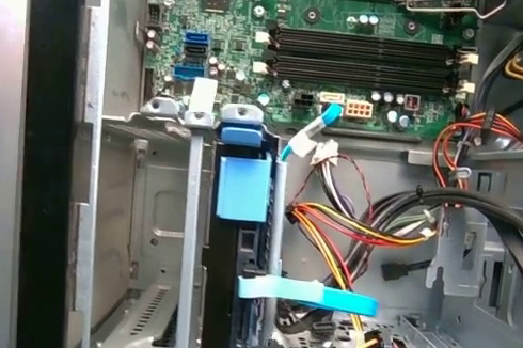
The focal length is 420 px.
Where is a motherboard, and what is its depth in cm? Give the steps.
Location: (300, 27)
Edge pixels: (148, 23), (471, 44)
Span in the image = sqrt((471 - 148)^2 + (44 - 23)^2) = 324 px
Real span: about 23.8 cm
Distance = focal length * real span / span in the image = 420 * 23.8 / 324 = 30.9 cm
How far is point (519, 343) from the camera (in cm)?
24.1
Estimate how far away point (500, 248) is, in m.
0.333
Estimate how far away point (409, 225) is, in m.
0.314
